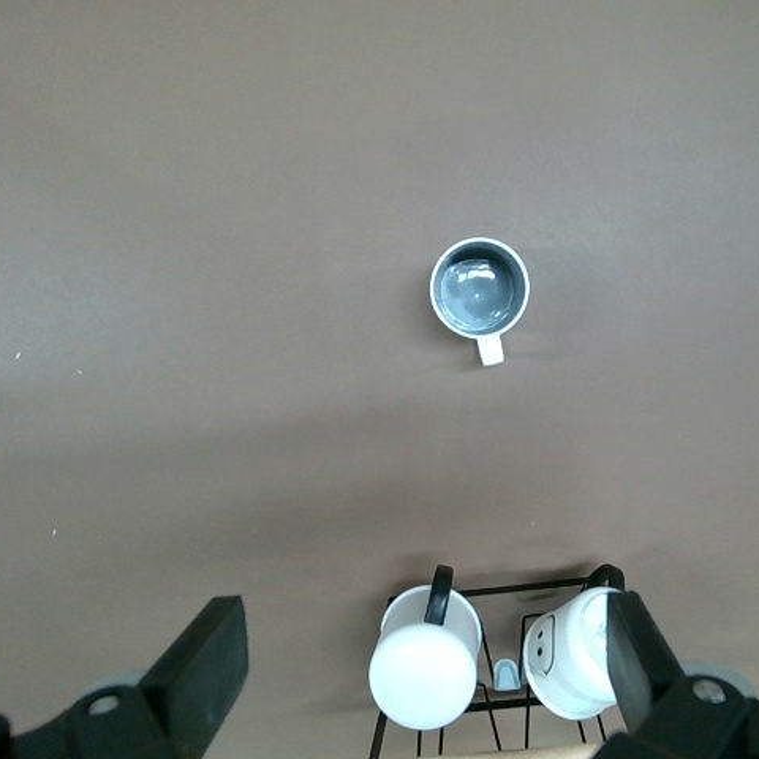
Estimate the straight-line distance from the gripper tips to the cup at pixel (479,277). About 0.446 m.
